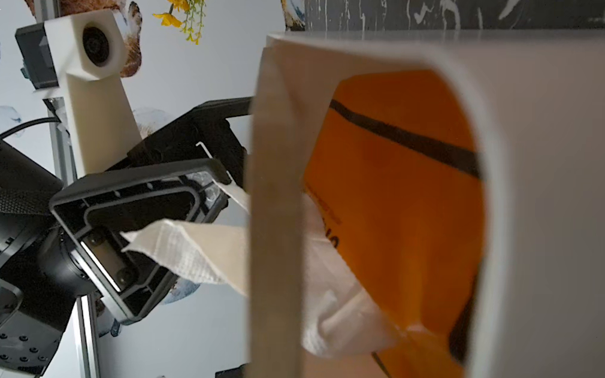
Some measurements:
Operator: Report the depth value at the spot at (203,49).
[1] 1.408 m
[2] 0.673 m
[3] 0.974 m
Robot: 2
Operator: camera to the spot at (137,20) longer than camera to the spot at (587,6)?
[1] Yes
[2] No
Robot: 1
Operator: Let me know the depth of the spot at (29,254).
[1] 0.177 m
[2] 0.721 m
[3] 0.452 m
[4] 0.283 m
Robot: 4
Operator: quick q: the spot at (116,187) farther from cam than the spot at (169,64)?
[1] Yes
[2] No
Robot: 2
